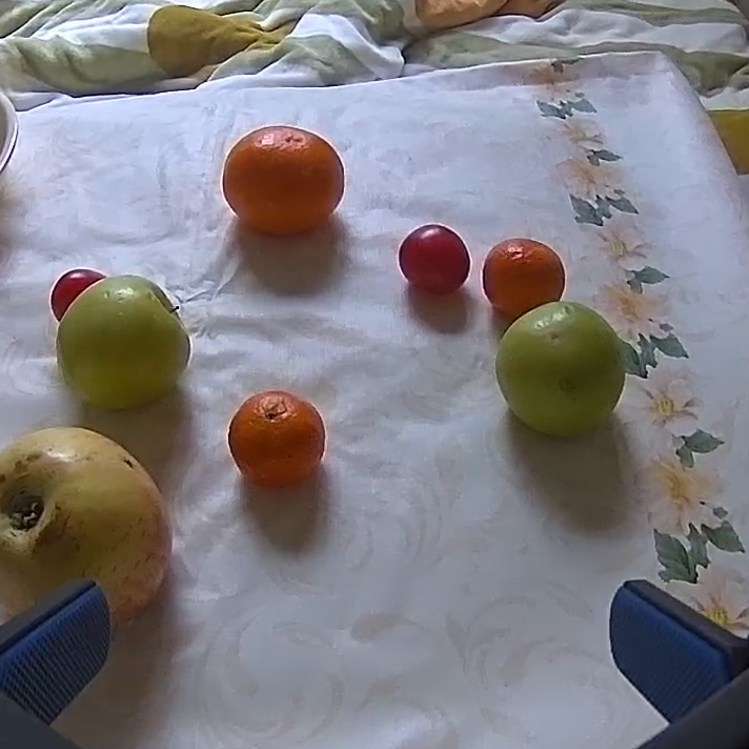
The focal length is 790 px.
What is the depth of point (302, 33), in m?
0.732
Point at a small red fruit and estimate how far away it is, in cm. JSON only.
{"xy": [434, 260], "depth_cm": 33.8}
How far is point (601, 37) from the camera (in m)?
0.838
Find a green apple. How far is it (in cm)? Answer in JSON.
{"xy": [124, 345], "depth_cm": 28.5}
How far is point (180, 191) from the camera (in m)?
0.395
